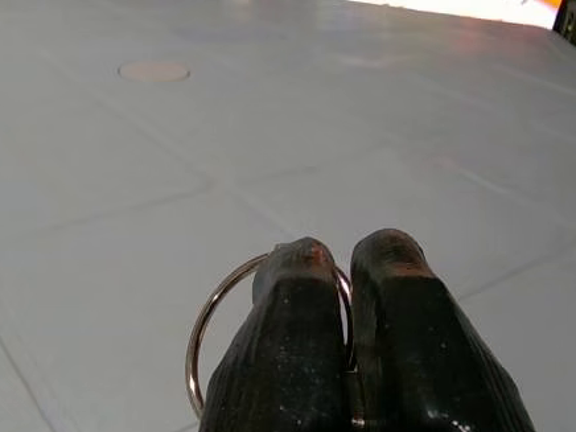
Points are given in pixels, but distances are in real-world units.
<question>how far point column 427, row 379 from point column 3, row 311</question>
<answer>16.5 cm.</answer>
<question>From the camera's viewpoint, is point column 222, row 247 closer in than point column 427, row 379?</question>
<answer>No.</answer>
<question>Let me know the depth of point column 58, row 123.</question>
<answer>31.1 cm.</answer>
